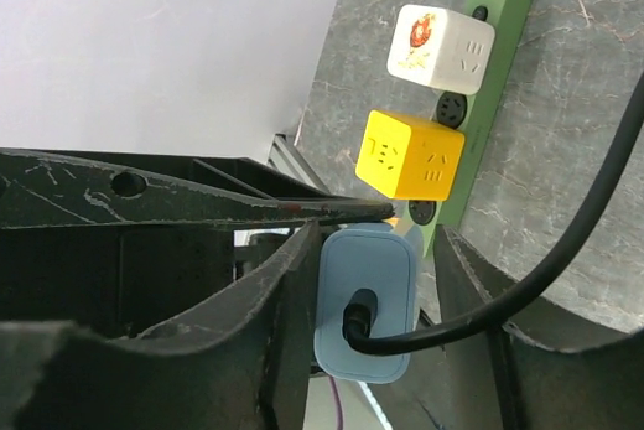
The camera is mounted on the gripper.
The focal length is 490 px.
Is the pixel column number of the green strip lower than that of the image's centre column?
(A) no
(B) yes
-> A
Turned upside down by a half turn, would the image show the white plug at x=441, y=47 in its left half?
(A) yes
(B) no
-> A
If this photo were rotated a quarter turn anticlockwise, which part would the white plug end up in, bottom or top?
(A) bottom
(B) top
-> B
